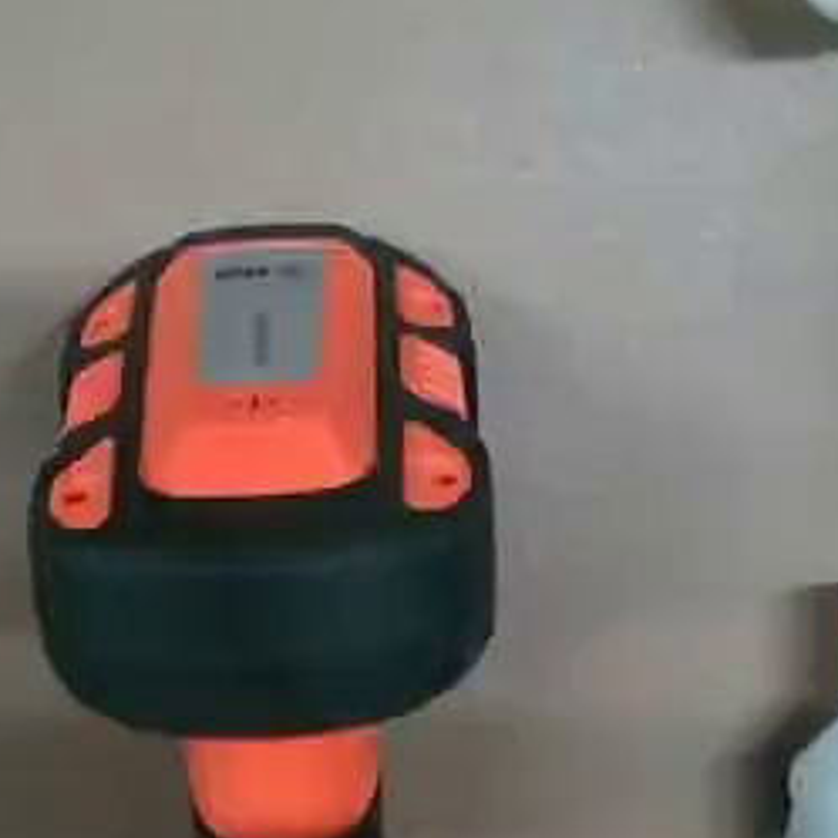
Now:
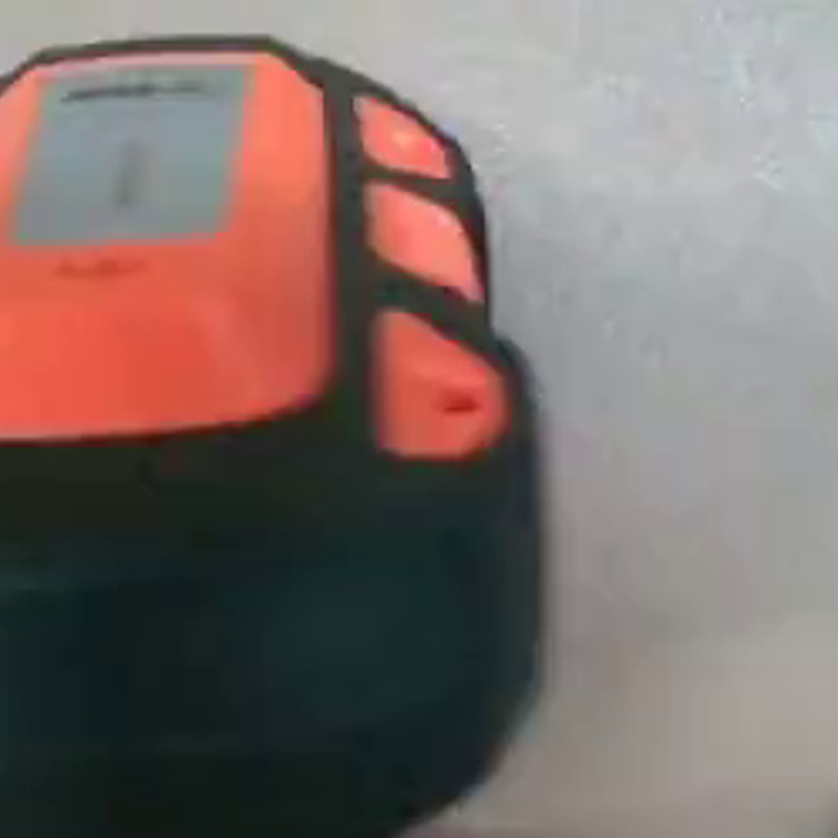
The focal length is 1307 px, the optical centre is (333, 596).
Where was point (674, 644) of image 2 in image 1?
[608, 623]
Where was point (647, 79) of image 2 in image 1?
[586, 245]
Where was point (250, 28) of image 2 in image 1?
[327, 220]
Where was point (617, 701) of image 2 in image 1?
[568, 662]
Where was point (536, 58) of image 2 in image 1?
[512, 231]
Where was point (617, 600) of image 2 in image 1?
[568, 592]
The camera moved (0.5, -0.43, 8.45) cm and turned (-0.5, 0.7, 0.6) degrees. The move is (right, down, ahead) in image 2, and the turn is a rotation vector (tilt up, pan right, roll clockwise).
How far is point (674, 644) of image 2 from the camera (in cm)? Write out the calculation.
Same point in image 1: (608, 623)
Lens distortion: small
Without the rotation = (608, 623) rotated by (0.5, -0.7, -0.6) degrees = (592, 609)
Parallax in x = 592 - 674 = -82 px
Pixels from centre = 592 - 333 = 259 px
Depth = (focal length * move right - pixels from centre * move ahead) / parallax = (1307 * 0.5 - 259 * 8.45) / (-82) = (653.5 - 2188.55) / (-82) = -1535.05 / (-82) = 18.7 cm
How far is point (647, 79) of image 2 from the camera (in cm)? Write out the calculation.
Same point in image 1: (586, 245)
Lens distortion: small
Without the rotation = (586, 245) rotated by (0.5, -0.7, -0.6) degrees = (566, 231)
Parallax in y = 231 - 79 = 152 px
Pixels from centre = 231 - 596 = -365 px
Depth = (focal length * move down - pixels from centre * move ahead) / parallax = (1307 * (-0.43) - (-365) * 8.45) / 152 = (-562.01 - (-3084.25)) / 152 = 2522.24 / 152 = 16.6 cm
